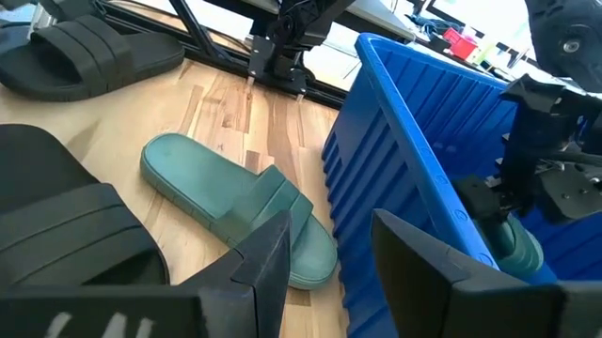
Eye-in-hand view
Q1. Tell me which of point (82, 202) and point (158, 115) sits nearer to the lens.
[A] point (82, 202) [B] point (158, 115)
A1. A

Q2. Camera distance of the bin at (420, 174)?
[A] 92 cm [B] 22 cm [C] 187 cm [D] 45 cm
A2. B

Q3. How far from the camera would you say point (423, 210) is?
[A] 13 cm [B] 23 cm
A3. B

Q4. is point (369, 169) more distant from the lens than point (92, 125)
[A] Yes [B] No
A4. B

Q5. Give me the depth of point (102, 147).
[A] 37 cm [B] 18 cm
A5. A

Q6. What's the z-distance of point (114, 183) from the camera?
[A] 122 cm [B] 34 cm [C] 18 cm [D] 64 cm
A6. B

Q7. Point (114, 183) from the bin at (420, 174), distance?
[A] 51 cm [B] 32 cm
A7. B

